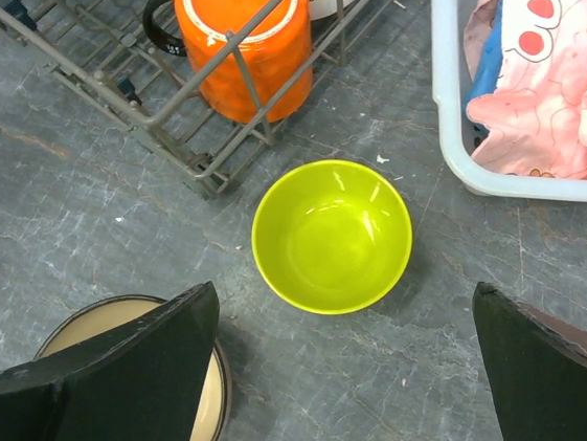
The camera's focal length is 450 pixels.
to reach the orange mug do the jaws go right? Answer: nope
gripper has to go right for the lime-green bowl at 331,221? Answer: nope
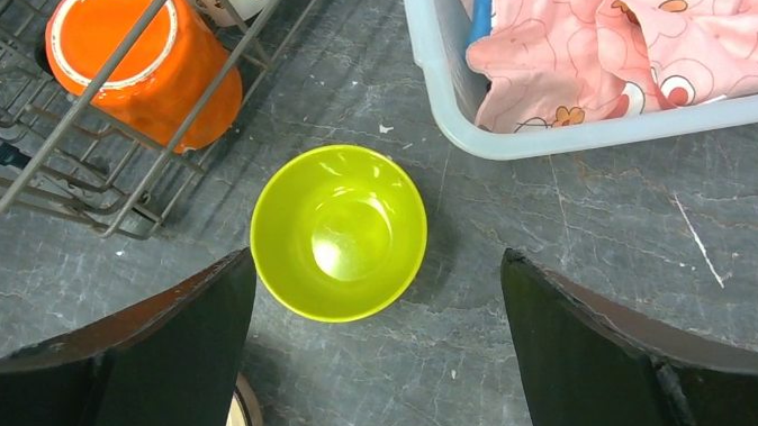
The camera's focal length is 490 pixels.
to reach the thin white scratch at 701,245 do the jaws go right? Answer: yep
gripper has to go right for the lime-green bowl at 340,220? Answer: nope
